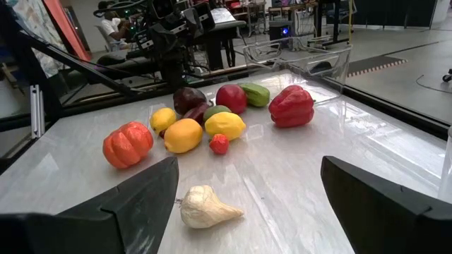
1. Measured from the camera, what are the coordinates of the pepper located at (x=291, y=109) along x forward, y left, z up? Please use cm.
(40.0, -11.0, 3.5)
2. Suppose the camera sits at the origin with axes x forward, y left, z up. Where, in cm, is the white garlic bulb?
(24.6, 2.4, -8.9)
